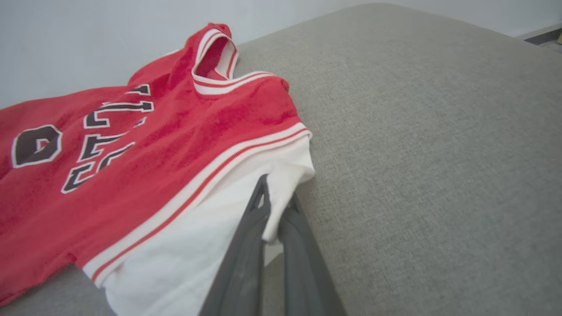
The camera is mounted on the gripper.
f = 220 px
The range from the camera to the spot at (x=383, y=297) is 10 cm.
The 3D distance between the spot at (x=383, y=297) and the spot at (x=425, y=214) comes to 5 cm.
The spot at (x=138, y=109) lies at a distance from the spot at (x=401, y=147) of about 24 cm.
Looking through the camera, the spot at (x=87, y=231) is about 14 cm away.
